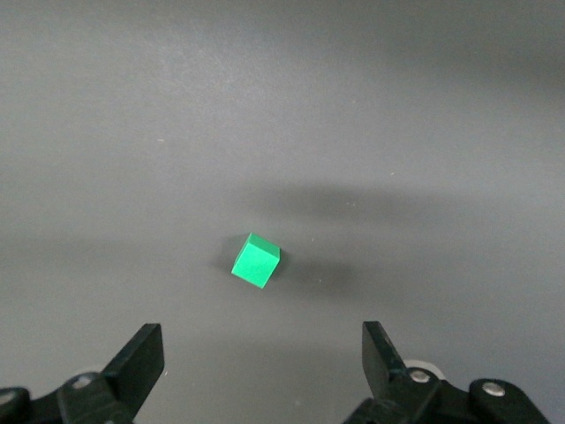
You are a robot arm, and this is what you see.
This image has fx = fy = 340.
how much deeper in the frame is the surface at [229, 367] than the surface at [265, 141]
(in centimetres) 5.8
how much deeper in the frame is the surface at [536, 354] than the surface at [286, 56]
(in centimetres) 8.2
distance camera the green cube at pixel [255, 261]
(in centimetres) 32.6
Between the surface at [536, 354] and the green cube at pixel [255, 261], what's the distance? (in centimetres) 35.0
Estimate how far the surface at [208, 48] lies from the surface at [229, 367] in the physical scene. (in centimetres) 33.7
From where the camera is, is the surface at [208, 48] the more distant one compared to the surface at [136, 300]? No
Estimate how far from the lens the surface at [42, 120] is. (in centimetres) 32.2
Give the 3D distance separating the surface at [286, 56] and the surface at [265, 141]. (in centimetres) 8.0
